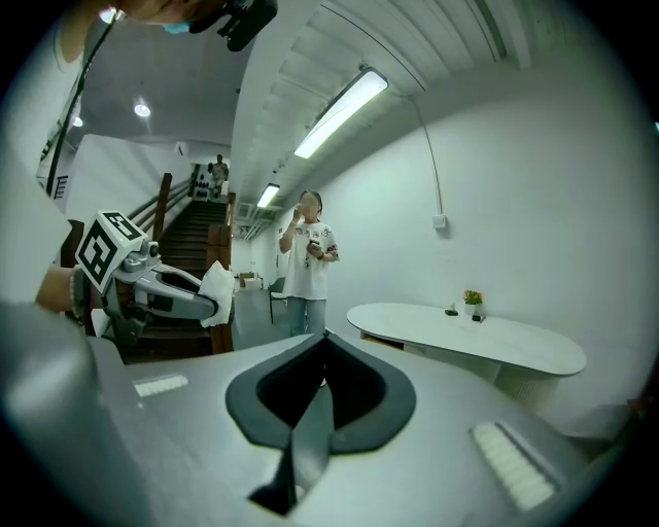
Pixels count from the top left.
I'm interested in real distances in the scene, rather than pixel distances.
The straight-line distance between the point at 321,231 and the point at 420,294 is 87.5 cm.
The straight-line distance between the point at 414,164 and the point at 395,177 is 19.2 cm.
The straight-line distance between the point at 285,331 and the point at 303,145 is 235.8 cm.
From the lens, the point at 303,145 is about 137.1 cm away.
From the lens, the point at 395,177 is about 116.9 cm away.
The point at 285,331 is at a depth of 208.7 cm.
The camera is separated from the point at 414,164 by 101.4 cm.
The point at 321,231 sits 119.1 cm from the camera.
